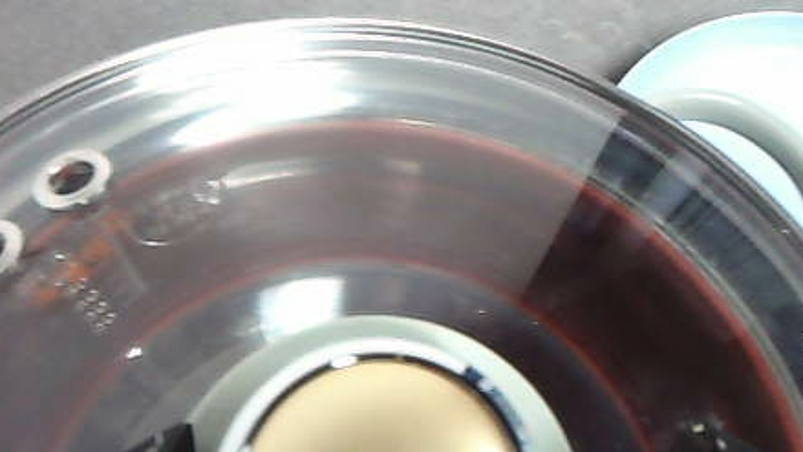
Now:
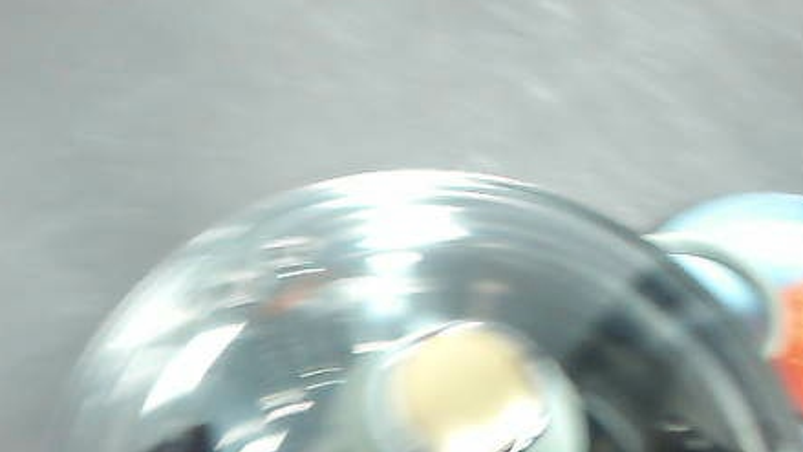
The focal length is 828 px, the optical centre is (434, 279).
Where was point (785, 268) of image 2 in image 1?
[775, 109]
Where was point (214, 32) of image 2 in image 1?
out of view
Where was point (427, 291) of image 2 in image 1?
[314, 198]
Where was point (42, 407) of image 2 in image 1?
out of view
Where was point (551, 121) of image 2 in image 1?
out of view
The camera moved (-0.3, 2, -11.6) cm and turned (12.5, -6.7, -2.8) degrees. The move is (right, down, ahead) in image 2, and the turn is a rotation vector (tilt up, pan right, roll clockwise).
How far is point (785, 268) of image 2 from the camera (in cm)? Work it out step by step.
In image 1: (775, 109)
Lens distortion: small
Corrected for the turn = (775, 109) rotated by (-12.5, 6.7, 2.8) degrees = (891, 308)
Shift in x = 891 - 785 = 106 px
Pixels from centre = 891 - 434 = 457 px
Depth = (focal length * move right - pixels from centre * move ahead) / shift = (828 * (-0.3) - 457 * (-11.6)) / 106 = (-248.4 - (-5301.2)) / 106 = 5052.8 / 106 = 47.7 cm
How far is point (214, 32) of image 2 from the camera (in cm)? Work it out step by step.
In image 1: out of view, so can't triangulate
Estimated depth ~ 58.4 cm
